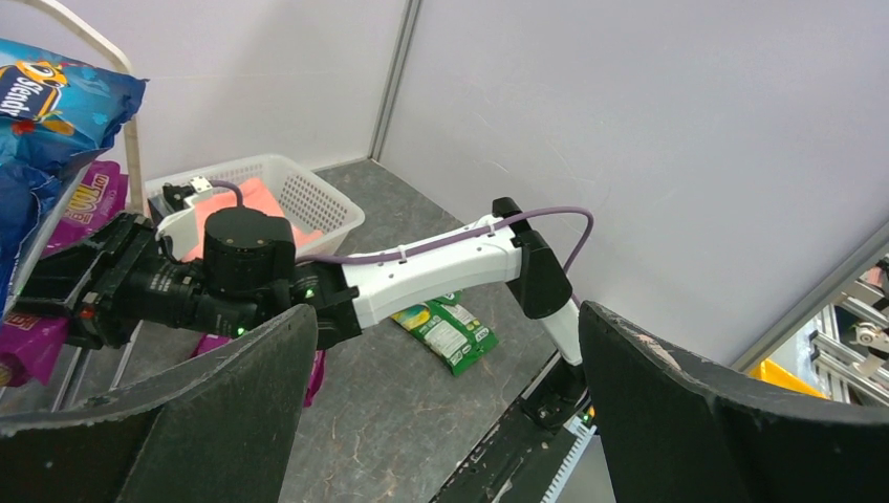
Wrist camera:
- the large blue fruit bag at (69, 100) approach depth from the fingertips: 25 centimeters.
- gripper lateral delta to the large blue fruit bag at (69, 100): 31 centimeters left.
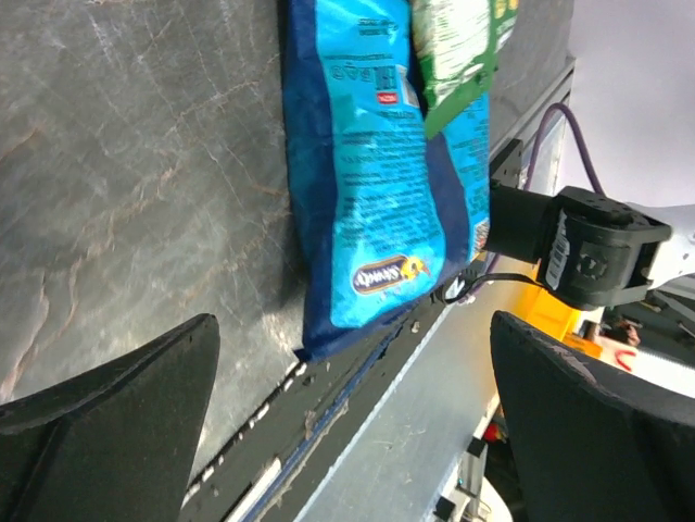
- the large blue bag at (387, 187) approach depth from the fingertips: 8 centimeters.
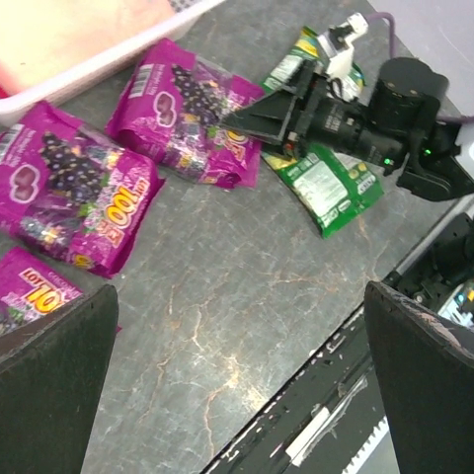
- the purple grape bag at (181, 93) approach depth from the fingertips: 35 centimeters.
